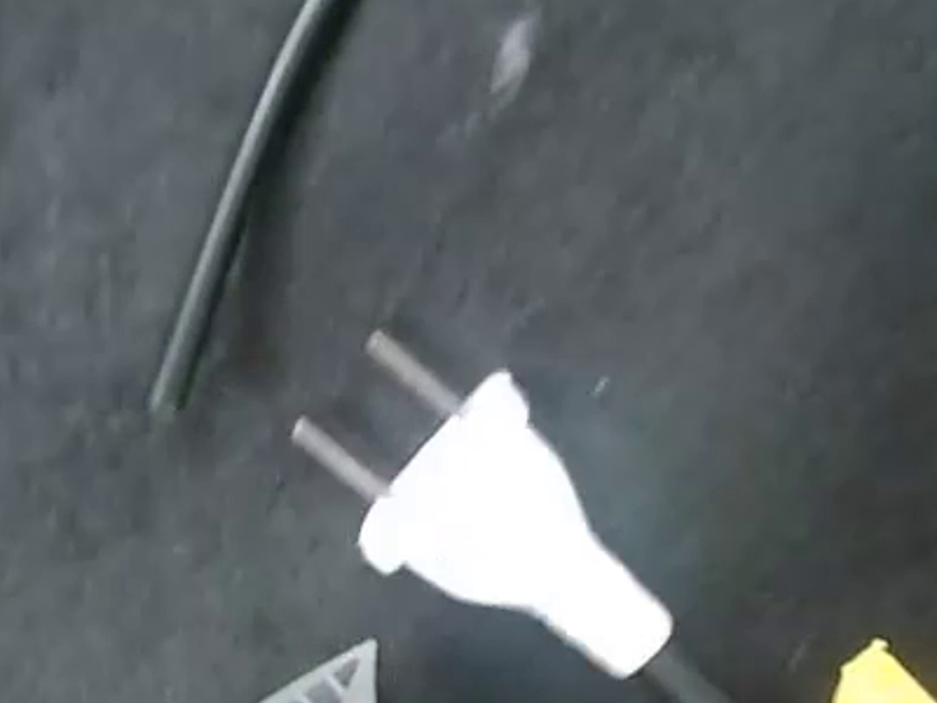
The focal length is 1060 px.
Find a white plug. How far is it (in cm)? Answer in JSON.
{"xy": [481, 516], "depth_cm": 13.1}
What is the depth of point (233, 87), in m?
0.12
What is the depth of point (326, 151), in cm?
11.9
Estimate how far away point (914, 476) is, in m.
0.14
